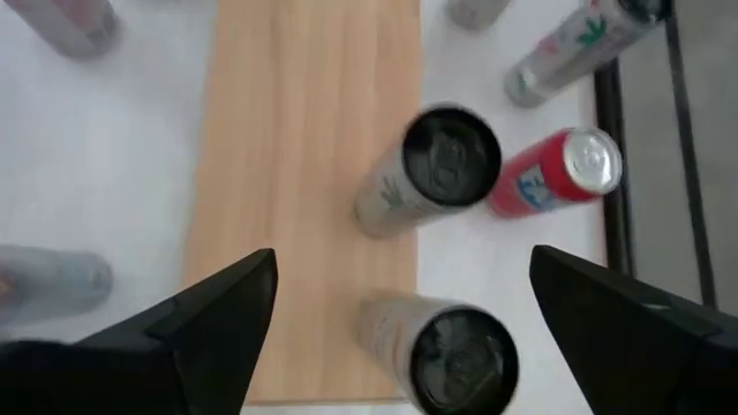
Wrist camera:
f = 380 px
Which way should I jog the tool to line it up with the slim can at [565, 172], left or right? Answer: Right, judging by the image.
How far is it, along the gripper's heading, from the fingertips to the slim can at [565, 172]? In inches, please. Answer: Close to 7.7 inches.
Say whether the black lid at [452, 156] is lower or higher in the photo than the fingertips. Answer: The black lid at [452, 156] is higher in the photo.
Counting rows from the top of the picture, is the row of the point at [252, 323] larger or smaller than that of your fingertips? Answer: The row number is larger for the point at [252, 323].
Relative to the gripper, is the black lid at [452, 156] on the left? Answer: no
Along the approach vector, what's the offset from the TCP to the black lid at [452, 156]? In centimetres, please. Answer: About 9.2 centimetres along the axis.
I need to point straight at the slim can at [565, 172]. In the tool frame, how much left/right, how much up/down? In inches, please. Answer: The gripper should go 5.7 inches to the right and 0.9 inches down.
